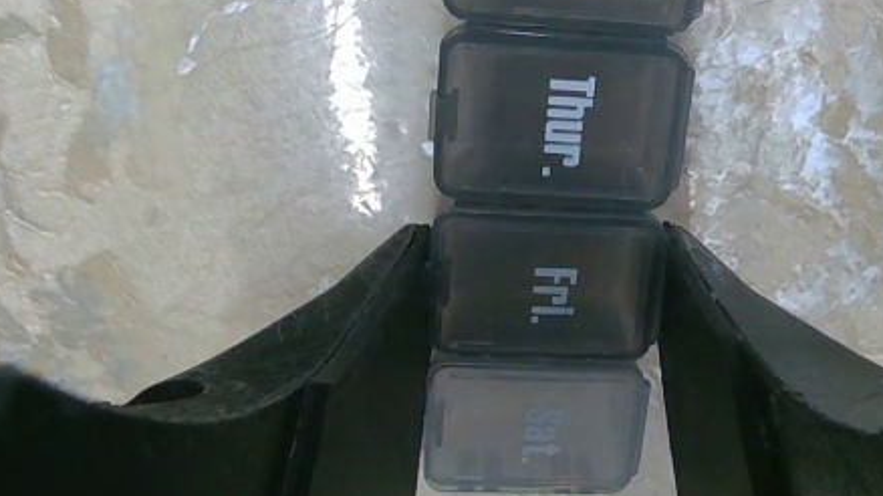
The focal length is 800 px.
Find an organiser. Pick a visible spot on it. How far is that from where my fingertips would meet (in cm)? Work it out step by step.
Where the fingertips would meet: pixel (546, 243), depth ≈ 14.9 cm
Organiser: pixel (559, 119), depth ≈ 12.2 cm
Ahead = object depth − fingertip depth = 12.2 − 14.9 = -2.7 cm
Right of the fingertips ≈ 0.2 cm
Down from the fingertips ≈ -2.2 cm
Distance = √(ahead² + right² + down²) = √((-2.7)² + 0.2² + (-2.2)²) = 3.5 cm
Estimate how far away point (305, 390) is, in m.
0.074
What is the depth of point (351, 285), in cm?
11.0
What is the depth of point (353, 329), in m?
0.093
